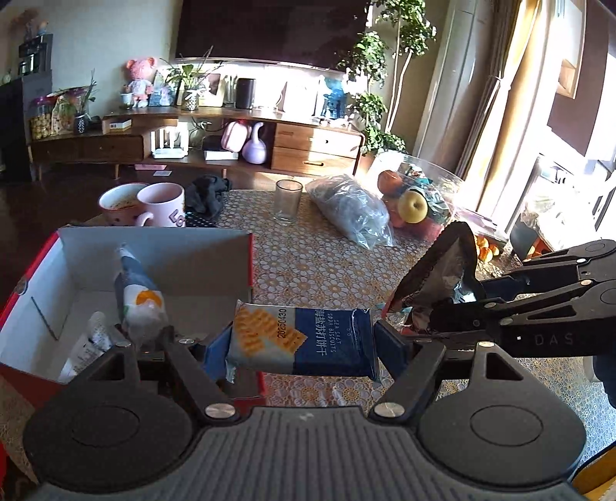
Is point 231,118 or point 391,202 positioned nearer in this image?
point 391,202

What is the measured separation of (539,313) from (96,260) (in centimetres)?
45.2

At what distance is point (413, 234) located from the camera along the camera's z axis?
634 millimetres

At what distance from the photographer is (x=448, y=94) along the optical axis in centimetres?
138.0

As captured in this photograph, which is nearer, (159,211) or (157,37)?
(159,211)

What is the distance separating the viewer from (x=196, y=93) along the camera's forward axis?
1469mm

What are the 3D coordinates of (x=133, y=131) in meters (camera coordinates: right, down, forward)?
(-1.114, -0.805, 1.496)

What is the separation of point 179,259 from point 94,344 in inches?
6.10

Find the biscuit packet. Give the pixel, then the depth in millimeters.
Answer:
[300,343], 136 millimeters

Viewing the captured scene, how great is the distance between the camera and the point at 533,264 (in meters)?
0.170

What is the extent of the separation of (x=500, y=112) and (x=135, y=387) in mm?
1855

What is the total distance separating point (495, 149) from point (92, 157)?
8.585 ft

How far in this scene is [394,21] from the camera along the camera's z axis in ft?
4.050

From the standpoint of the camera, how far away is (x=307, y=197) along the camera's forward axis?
702 mm

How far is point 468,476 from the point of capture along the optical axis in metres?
0.033

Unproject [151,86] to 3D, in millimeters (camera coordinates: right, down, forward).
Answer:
(-1068, -1187, 1541)

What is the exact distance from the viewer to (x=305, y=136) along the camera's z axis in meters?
1.584

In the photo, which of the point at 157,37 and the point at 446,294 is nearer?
the point at 446,294
